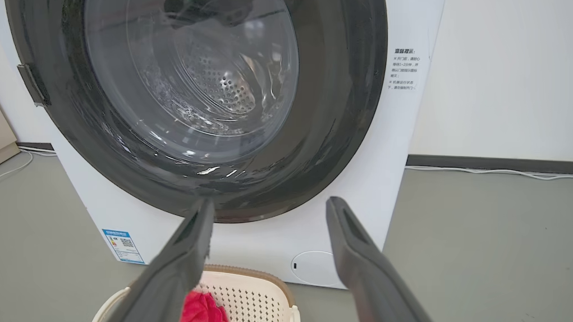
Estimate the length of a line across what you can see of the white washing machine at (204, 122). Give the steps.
Real size ≈ 57.9 cm
Edge pixels: (42, 122), (415, 122)
Size in pixels = 415 - 42 = 373 px
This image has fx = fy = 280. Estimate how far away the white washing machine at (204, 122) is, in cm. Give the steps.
Distance = focal length × real size / size in pixels = 280 × 57.9 / 373 = 43.5 cm
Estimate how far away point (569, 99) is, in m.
0.696
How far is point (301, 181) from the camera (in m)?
0.389
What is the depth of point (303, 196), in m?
0.403
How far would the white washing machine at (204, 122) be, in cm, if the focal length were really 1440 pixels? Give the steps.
Distance = focal length × real size / size in pixels = 1440 × 57.9 / 373 = 223.5 cm
